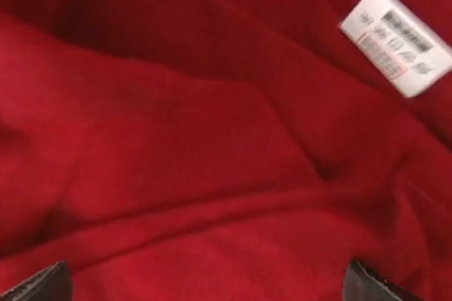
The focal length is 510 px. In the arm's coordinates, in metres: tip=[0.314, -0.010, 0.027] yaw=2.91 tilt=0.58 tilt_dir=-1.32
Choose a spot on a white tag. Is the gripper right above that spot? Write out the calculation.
White tag: pixel (412, 55)
Where the gripper would land: (220, 255)
Gap right in the picture ≈ 0.049 m
Gap up in the picture ≈ 0.063 m
Picture right, in the arm's axes = (cos(yaw), sin(yaw)) = (cos(2.91), sin(2.91)) = (-0.973, 0.230)
Picture up, in the arm's axes = (-sin(yaw), cos(yaw)) = (-0.230, -0.973)
Move = gap right * picture right + gap up * picture up = 0.049 * (-0.973, 0.230) + 0.063 * (-0.230, -0.973) = (-0.062, -0.050) m
Goal = tip + move = (0.314, -0.010) + (-0.062, -0.050) = (0.252, -0.060) m
Distance to move = sqrt((-0.062)^2 + (-0.050)^2) = 0.080 m
Lined up (within 0.02 m)? 0.080 >= 0.02, so no
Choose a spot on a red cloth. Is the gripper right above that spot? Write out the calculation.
Red cloth: pixel (114, 84)
Where the gripper would land: (220, 255)
Gap right in the picture ≈ -0.029 m
Gap up in the picture ≈ 0.054 m
Picture right, in the arm's axes = (cos(yaw), sin(yaw)) = (cos(2.91), sin(2.91)) = (-0.973, 0.230)
Picture up, in the arm's axes = (-sin(yaw), cos(yaw)) = (-0.230, -0.973)
Move = gap right * picture right + gap up * picture up = -0.029 * (-0.973, 0.230) + 0.054 * (-0.230, -0.973) = (0.016, -0.059) m
Goal = tip + move = (0.314, -0.010) + (0.016, -0.059) = (0.330, -0.069) m
Distance to move = sqrt(0.016^2 + (-0.059)^2) = 0.061 m
Lined up (within 0.02 m)? 0.061 >= 0.02, so no
